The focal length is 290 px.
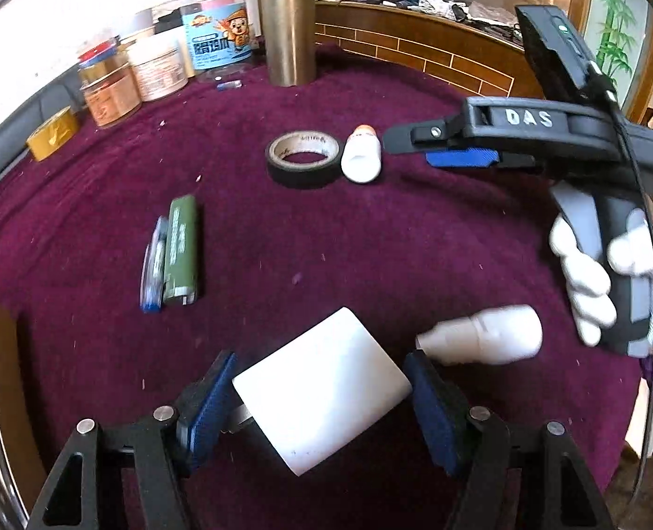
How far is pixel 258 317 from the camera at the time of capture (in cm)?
14.1

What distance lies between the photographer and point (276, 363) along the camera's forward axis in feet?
0.332

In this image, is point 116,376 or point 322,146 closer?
point 116,376

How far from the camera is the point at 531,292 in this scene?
15.1cm

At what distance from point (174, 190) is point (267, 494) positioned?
8.44 inches

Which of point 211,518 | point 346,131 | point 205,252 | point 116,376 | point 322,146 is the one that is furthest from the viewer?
point 346,131

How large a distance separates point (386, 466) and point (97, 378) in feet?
0.518

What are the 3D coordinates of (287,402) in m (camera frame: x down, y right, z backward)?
(0.049, -0.014, -0.093)

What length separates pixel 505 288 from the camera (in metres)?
0.153

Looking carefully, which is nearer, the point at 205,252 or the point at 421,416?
the point at 421,416

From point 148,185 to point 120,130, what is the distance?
0.596 ft

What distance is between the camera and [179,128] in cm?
26.4

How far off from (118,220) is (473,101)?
245mm

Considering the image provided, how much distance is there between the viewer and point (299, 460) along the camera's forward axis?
8.2 cm

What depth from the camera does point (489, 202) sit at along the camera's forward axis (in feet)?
0.650

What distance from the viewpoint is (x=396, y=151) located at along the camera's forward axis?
0.519ft

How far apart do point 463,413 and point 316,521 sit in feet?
0.257

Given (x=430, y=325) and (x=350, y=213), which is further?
(x=350, y=213)

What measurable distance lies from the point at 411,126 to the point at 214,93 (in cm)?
30.4

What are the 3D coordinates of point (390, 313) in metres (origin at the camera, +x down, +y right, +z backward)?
(0.024, 0.033, -0.143)

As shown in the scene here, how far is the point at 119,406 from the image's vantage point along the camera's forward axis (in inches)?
4.23

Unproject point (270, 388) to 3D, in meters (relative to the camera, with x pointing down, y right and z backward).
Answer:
(0.044, -0.020, -0.096)

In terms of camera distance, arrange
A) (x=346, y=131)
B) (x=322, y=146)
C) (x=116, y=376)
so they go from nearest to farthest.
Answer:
(x=116, y=376) < (x=322, y=146) < (x=346, y=131)
